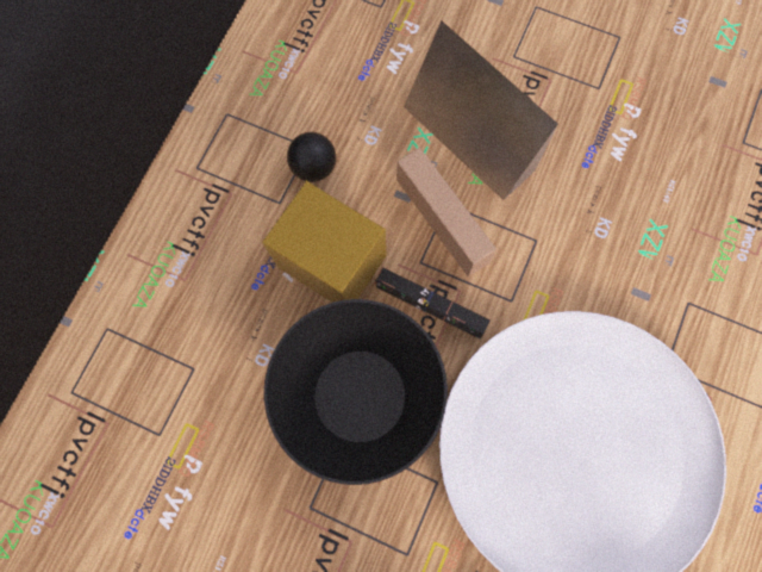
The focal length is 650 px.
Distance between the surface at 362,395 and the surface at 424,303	3.5 inches
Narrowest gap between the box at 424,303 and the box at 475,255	1.2 inches
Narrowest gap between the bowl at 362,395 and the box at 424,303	1.4 inches
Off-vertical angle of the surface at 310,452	23 deg
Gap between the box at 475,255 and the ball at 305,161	2.1 inches
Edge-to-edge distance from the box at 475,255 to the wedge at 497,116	1.3 inches
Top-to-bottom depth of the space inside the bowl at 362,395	2.4 inches
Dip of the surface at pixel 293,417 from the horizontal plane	65 deg
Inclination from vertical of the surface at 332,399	90 deg
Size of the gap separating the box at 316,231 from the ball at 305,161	0.9 inches
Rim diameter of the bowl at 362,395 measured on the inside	5.0 inches
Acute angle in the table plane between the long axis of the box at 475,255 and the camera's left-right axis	56 deg
